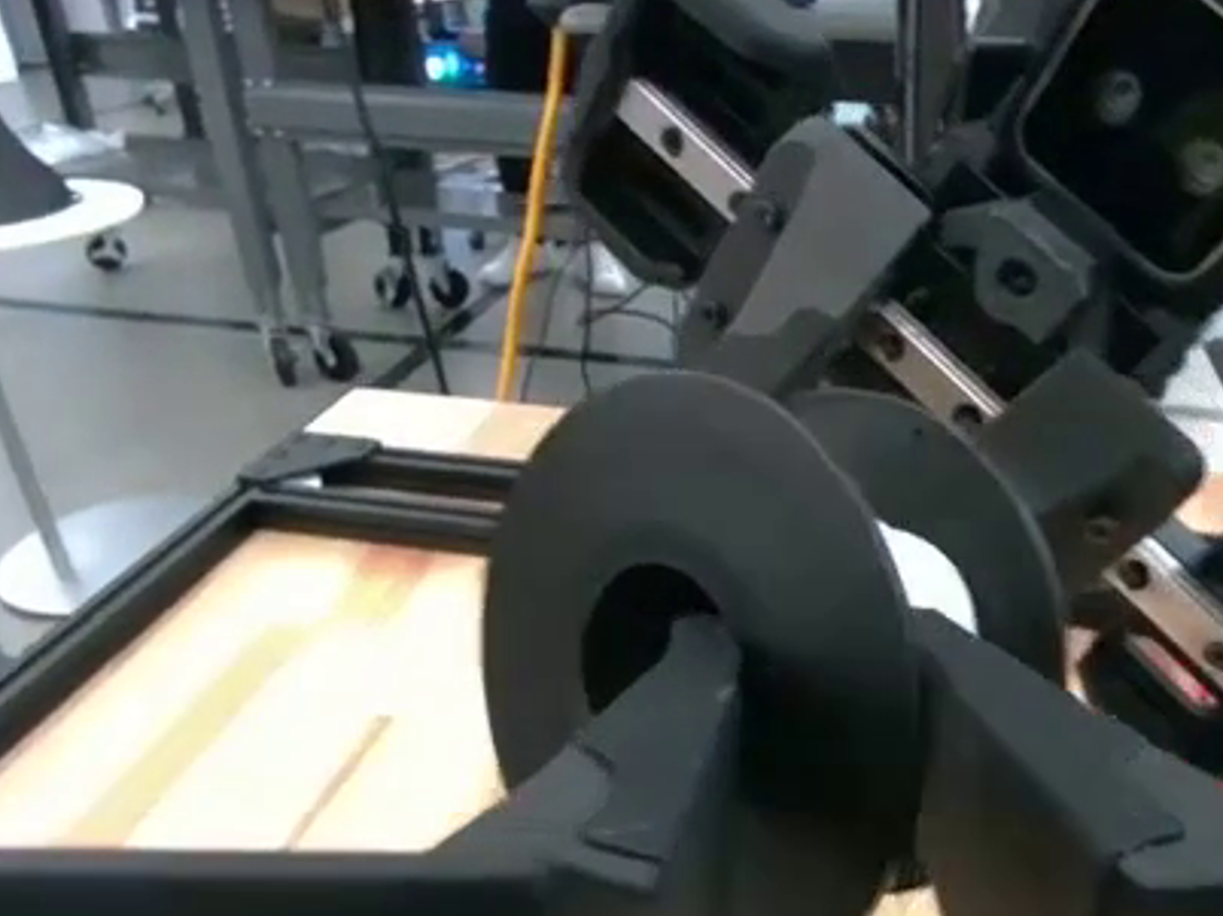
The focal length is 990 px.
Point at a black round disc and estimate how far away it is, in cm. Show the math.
Location: (932, 485)
Edges: (927, 538), (1000, 473)
Span in pixels = √((1000 − 927)² + (538 − 473)²) = 98 px
Physical span ≈ 1.3 cm
Distance = focal length × physical span ÷ span in pixels = 990 × 1.3 ÷ 98 = 13.1 cm
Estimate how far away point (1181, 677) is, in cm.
17.9
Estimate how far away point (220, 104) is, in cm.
219.3
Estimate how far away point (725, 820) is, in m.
0.09
